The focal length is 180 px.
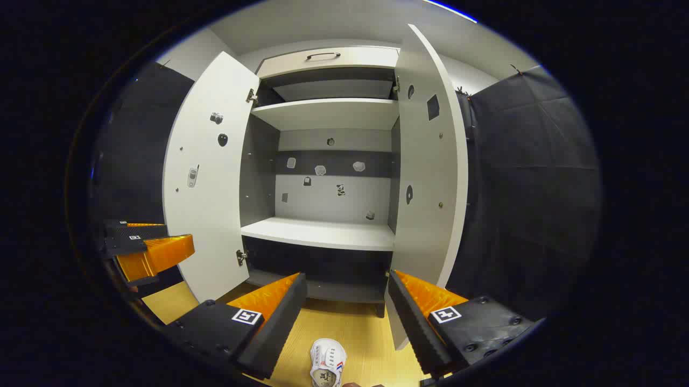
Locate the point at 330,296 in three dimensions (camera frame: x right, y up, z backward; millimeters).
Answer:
(-47, -342, -442)

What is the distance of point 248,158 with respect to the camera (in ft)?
1.632

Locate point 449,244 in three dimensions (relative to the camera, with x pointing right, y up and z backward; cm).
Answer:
(11.7, -5.9, -16.2)

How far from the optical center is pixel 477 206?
80.3 centimetres

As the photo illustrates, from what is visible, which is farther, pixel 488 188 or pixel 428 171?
pixel 488 188

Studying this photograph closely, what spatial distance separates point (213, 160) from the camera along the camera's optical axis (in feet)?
1.048

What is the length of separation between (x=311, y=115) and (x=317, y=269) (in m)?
0.653

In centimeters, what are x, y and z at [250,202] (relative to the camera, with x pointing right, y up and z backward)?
(-33.0, -1.7, -53.0)

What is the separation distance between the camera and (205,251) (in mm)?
297

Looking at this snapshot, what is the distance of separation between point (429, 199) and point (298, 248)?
0.656 meters

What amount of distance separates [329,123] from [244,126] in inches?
12.85

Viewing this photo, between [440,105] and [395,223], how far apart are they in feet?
1.345

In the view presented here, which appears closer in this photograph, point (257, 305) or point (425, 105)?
point (257, 305)

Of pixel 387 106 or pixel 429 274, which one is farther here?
pixel 387 106

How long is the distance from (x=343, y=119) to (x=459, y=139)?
1.674 feet

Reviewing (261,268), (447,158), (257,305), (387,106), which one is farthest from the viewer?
(261,268)

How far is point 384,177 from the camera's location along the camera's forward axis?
2.215ft

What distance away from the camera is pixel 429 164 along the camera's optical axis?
232 mm

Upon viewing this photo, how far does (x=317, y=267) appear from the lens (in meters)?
0.623

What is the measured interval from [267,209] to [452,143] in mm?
672

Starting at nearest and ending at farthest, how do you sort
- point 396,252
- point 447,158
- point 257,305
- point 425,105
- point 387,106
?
point 257,305, point 447,158, point 425,105, point 396,252, point 387,106

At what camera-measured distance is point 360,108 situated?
47.3 centimetres

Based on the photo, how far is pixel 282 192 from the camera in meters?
0.717
